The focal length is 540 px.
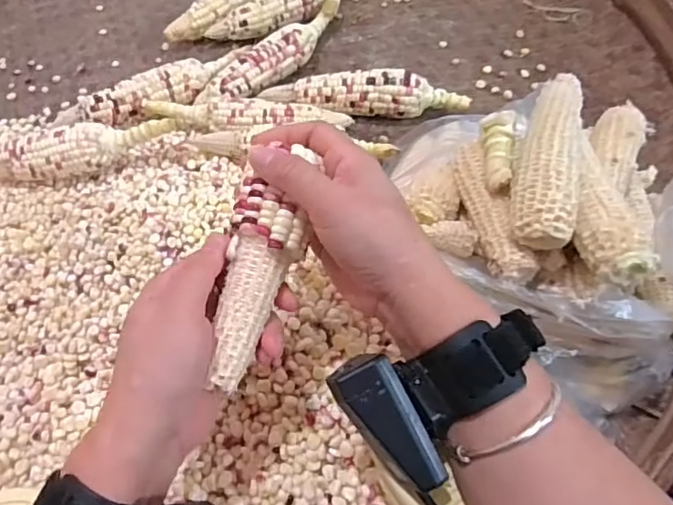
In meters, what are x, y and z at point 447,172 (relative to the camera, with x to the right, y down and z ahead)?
(0.082, -0.063, 0.428)

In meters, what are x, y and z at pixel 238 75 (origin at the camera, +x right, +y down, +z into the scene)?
(-0.115, -0.204, 0.594)

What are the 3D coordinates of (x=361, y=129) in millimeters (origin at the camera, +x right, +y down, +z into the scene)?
(25, -139, 607)

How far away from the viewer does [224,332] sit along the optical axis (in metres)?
0.299

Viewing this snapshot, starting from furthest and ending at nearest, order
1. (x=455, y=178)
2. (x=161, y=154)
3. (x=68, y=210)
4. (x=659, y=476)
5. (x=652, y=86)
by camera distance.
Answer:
(x=652, y=86)
(x=161, y=154)
(x=68, y=210)
(x=455, y=178)
(x=659, y=476)

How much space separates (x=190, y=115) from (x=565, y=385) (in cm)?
42.3

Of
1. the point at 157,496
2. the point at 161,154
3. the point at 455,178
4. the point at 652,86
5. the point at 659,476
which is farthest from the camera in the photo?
the point at 652,86

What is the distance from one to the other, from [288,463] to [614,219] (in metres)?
0.265

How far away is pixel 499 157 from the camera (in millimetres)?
393

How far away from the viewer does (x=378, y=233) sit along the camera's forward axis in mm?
281

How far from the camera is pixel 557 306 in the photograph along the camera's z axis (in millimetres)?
389

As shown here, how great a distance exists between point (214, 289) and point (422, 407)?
0.423ft

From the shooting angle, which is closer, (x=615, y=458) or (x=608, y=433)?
(x=615, y=458)

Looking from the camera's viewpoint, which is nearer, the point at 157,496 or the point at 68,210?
the point at 157,496

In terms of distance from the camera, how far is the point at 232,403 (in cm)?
41.0

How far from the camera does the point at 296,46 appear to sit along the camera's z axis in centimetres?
62.5

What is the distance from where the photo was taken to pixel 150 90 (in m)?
0.561

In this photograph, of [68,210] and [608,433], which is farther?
[68,210]

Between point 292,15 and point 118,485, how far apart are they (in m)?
0.607

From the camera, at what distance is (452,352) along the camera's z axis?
280 millimetres

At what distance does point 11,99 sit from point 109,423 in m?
0.551

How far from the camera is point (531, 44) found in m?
0.694

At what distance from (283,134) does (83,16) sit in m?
0.588
